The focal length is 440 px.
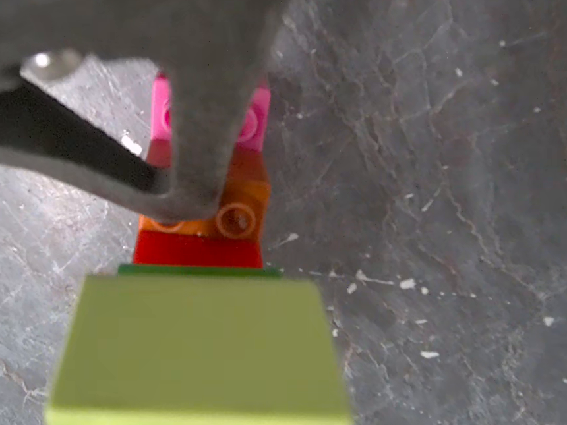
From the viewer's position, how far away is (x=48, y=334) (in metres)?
0.171

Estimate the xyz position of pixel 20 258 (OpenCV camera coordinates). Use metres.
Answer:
(-0.098, 0.016, 0.152)

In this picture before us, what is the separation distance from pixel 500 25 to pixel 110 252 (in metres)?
0.142

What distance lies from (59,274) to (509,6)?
168 mm

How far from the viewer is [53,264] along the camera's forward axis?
0.508 feet

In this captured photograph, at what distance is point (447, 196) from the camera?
6.46 inches

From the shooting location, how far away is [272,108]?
0.139m

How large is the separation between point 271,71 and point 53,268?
104 millimetres

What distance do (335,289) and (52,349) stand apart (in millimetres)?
117

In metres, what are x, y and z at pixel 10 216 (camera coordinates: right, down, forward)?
(-0.097, 0.002, 0.143)

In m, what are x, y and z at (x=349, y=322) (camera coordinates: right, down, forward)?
(0.023, 0.039, 0.187)

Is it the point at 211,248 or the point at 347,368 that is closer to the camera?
the point at 211,248

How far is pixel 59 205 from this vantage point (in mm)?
143

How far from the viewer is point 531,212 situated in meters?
0.173

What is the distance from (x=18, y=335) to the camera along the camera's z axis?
0.169m

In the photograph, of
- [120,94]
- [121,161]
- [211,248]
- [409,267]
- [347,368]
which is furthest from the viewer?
[347,368]

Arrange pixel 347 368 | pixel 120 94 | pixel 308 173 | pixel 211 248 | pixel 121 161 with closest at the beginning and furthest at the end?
pixel 121 161 → pixel 211 248 → pixel 120 94 → pixel 308 173 → pixel 347 368

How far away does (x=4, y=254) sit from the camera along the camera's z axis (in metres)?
0.150

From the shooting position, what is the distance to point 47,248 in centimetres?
15.1

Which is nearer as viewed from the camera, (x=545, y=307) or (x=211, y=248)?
(x=211, y=248)

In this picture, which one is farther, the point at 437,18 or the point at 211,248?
the point at 437,18

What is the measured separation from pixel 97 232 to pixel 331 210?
8.3 centimetres
